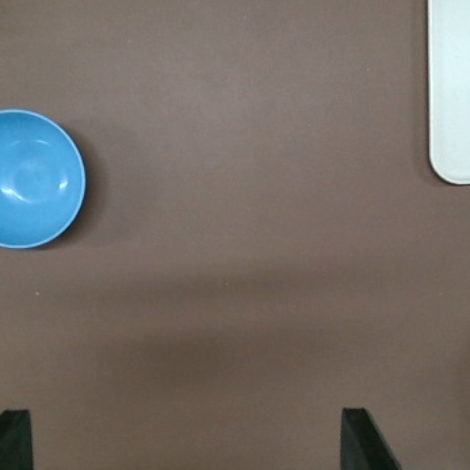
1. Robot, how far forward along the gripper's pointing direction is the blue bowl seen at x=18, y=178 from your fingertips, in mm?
387 mm.
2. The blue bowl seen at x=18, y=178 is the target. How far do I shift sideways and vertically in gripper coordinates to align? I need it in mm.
Left: 201 mm, up: 74 mm.
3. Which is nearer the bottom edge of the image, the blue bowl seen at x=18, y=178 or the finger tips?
The finger tips.
